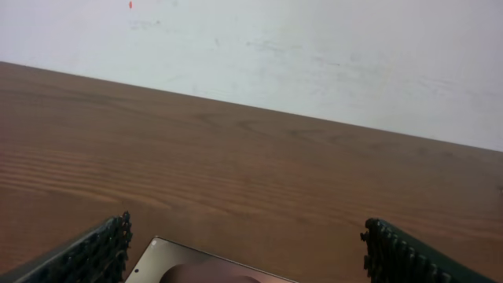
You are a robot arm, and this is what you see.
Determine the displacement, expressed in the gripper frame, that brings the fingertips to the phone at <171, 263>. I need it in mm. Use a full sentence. Expressed in the hand's own frame, the displacement to the phone at <171, 263> is 77 mm to the left, 137 mm down and 94 mm forward.
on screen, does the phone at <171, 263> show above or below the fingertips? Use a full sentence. The phone at <171, 263> appears below the fingertips in the photo.
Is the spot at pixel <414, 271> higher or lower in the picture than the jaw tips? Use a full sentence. The spot at pixel <414, 271> is lower in the picture.
